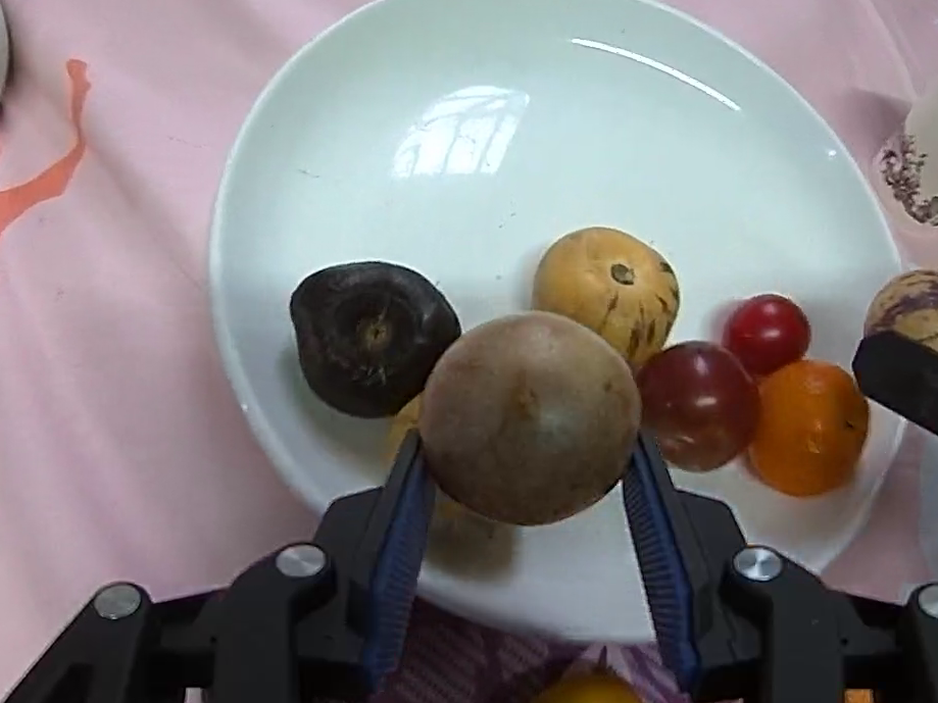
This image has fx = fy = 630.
**For the dark purple fruit seen at (x=372, y=337) to reach the location of the yellow purple-streaked fruit seen at (x=609, y=291), what distances along the camera's left/right, up/down and forward/back are needed?
Options: right 67 mm, up 12 mm, forward 15 mm | left 67 mm, up 12 mm, forward 15 mm**
right 67 mm, up 12 mm, forward 15 mm

**relative to the white oval plate seen at (x=528, y=66), is the small red tomato seen at (x=768, y=332) down or up in the photo
Options: down | up**
down

**Would a person carrying the dark purple fruit seen at (x=372, y=337) over to the white oval plate seen at (x=528, y=66) have to move it toward the right or the left side of the photo?
Options: right | left**
right

**Could you check if the small red tomato seen at (x=768, y=332) is to the left or right of the round brown fruit seen at (x=530, y=418) in this image?
Options: left | right**
right

**Left or right: which way does the round brown fruit seen at (x=530, y=418) travel to reach the dark red plum in this shot?
Options: left | right**
right

